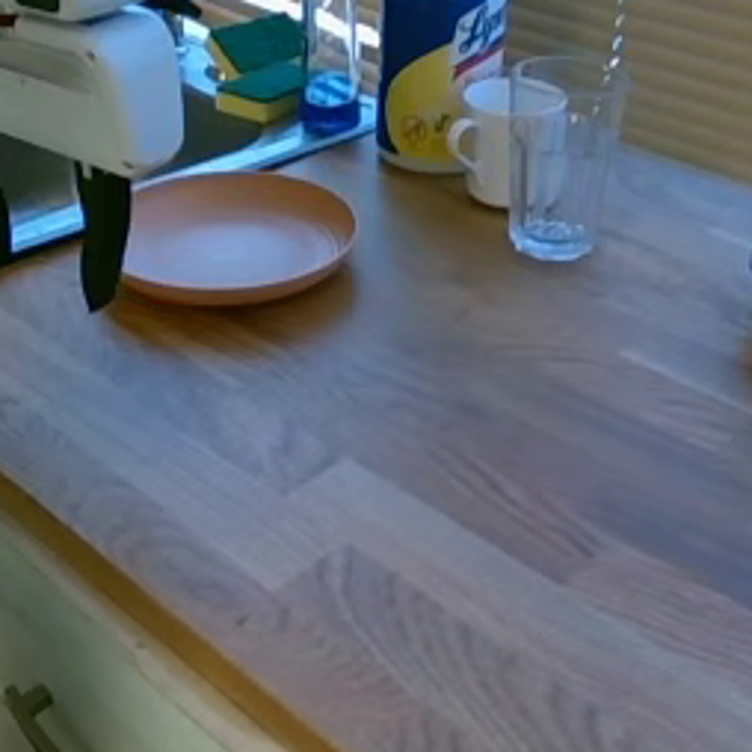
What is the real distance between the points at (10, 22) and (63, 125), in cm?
5.5
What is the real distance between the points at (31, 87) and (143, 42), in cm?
7.5
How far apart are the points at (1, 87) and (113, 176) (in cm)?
7.3
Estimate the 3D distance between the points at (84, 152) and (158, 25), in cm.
7.5
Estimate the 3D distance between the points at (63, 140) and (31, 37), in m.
0.053
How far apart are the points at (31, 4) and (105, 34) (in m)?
0.037
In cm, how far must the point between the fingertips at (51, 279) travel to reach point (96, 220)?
8.3
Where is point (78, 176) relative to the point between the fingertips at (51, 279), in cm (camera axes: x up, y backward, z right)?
5.0, 7.4, 3.3
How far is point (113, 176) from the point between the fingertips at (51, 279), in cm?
10.4
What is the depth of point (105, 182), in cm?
60.7
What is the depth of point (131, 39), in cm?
55.0
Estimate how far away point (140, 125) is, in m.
0.562
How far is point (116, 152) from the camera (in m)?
0.574
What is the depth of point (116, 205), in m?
0.627
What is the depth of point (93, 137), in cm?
58.0
